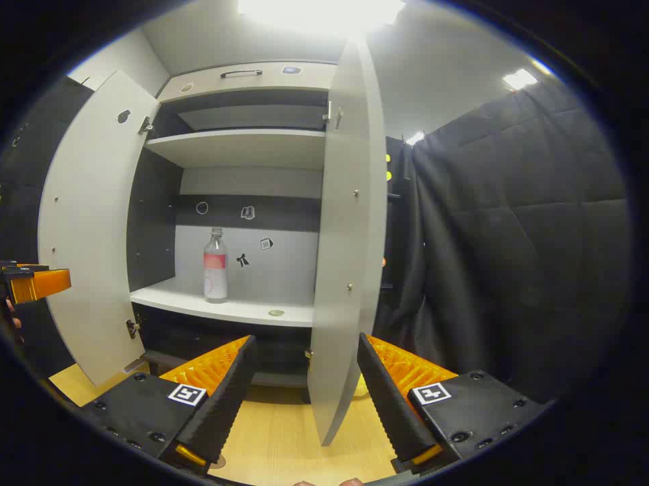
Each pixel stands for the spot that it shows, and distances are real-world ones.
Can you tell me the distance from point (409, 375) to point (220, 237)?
466 millimetres

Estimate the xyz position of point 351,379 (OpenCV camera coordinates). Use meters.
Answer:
(0.029, 0.151, 0.170)

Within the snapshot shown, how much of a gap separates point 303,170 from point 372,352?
0.65 m

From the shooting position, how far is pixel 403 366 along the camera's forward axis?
0.09 meters

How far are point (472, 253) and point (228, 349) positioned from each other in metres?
0.97

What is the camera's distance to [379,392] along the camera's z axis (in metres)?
0.08

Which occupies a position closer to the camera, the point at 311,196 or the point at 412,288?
the point at 311,196

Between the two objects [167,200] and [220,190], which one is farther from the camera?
[220,190]

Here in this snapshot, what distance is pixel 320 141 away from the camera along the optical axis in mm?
406

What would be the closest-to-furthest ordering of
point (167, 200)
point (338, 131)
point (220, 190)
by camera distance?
point (338, 131) < point (167, 200) < point (220, 190)

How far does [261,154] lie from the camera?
0.50 metres

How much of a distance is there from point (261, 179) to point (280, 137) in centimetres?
27.7

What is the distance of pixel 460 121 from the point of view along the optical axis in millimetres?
827

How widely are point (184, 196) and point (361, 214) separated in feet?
2.19

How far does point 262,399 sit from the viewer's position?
435mm

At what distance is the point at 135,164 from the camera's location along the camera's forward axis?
32.6 centimetres

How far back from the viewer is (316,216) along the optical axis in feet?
2.23

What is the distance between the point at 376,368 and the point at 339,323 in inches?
4.96

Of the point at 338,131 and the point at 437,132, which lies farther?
the point at 437,132

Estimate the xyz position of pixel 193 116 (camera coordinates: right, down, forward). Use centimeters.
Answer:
(-38.1, -44.0, 45.0)

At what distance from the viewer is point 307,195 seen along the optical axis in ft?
2.19

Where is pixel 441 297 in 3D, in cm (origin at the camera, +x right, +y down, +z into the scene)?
(59.3, 30.3, 94.3)

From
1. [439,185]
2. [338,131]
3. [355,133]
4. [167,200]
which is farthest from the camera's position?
[439,185]
